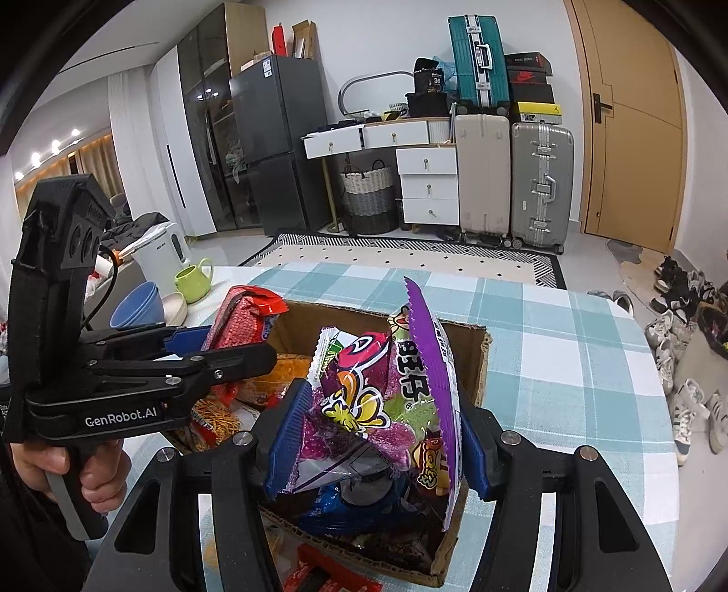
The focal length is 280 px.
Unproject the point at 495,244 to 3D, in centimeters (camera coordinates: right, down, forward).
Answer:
(69.6, -42.1, 151.8)

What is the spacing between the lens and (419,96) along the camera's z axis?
1.21 m

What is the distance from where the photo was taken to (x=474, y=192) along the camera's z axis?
141.2cm

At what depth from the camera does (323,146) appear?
4.977 feet

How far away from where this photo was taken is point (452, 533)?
84 millimetres

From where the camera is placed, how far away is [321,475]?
99 mm

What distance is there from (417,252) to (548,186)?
2.799 feet

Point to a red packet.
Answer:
(328, 574)

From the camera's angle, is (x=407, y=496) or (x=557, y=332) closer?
(x=407, y=496)

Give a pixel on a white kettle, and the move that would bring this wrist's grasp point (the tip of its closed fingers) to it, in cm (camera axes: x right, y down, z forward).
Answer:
(160,250), offset (-69.1, -24.3, 54.0)

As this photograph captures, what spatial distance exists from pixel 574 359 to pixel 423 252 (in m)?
1.35

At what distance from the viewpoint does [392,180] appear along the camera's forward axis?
170.7 cm

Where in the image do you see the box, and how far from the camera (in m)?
(469, 355), 0.182 m

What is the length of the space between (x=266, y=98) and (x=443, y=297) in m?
1.97

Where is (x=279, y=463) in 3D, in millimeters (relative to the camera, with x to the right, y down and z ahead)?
(-29, 43, 70)

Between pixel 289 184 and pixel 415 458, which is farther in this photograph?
pixel 289 184

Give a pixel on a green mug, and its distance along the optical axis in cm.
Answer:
[196,282], 69.3 cm

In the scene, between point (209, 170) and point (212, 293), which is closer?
point (212, 293)

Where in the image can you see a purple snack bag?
(364, 395)

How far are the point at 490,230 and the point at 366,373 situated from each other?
164.8 cm

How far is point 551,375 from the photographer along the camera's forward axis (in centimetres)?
25.6

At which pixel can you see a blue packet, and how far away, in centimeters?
[359, 505], 11.1 centimeters

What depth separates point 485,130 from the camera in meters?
1.16
